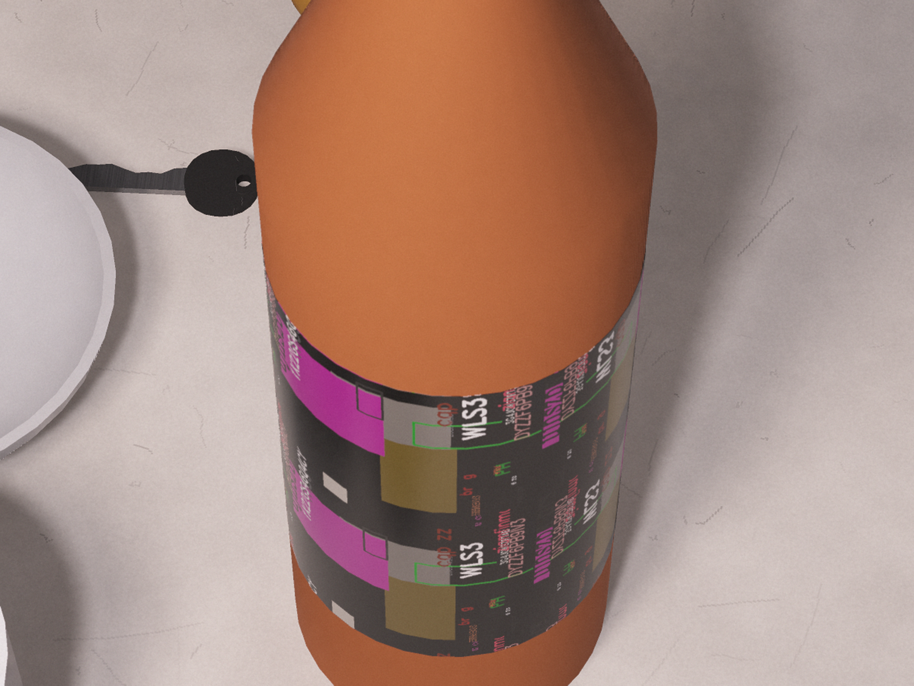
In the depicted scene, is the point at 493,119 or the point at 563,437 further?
the point at 563,437

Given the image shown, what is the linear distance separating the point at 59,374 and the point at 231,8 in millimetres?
136

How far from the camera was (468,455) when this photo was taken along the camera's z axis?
541 millimetres

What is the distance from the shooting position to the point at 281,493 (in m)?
0.68

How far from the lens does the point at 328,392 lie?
0.54 metres

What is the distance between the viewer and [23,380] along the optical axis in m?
0.69

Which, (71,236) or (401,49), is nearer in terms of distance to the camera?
(401,49)

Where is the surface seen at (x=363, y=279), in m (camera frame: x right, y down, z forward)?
(-0.017, -0.012, 0.497)

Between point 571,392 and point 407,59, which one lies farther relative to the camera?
point 571,392

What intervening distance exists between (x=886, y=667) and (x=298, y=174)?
236 millimetres

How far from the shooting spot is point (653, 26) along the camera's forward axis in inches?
30.19

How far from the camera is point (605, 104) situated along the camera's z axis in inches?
19.31

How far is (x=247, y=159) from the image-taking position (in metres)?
0.74

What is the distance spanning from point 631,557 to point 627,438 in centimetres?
3.4

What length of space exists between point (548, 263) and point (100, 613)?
21.5 centimetres

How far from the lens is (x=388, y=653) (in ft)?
2.04

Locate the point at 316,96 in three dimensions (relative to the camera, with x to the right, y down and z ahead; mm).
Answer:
(-25, -44, 487)

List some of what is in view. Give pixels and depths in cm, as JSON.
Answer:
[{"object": "key", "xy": [193, 181], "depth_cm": 73.3}]
